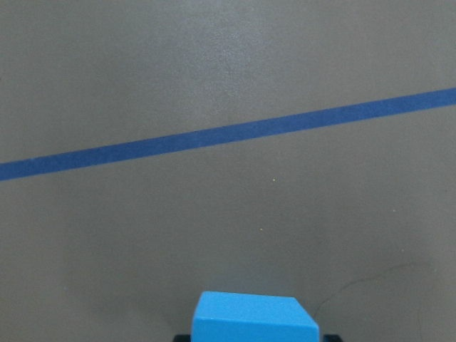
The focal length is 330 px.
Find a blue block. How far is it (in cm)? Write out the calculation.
Location: (226, 317)
Opposite edges: (194, 316), (310, 316)
Span in the image = 310 - 194 = 116 px
Real span ≈ 5.0 cm
Depth = focal length · real span / span in the image = 330 · 5.0 / 116 = 14.2 cm
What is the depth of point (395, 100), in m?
0.194
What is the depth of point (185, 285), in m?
0.179
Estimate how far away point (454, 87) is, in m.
0.196
